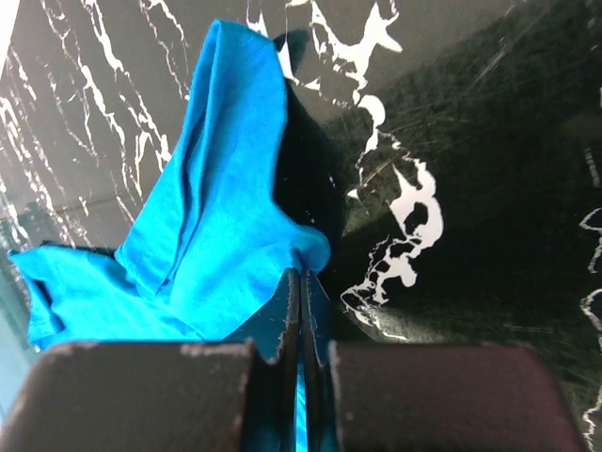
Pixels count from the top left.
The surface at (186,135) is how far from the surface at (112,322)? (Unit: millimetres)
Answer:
240 mm
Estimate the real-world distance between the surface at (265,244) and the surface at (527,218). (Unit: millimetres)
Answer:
94 mm
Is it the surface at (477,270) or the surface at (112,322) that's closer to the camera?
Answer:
the surface at (477,270)
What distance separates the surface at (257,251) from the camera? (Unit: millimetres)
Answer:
158 mm
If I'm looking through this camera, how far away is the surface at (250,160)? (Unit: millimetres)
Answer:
141 mm
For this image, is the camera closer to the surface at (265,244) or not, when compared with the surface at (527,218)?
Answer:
no
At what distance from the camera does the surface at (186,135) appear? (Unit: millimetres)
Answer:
150 mm
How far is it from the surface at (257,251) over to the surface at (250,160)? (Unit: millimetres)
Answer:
40 mm
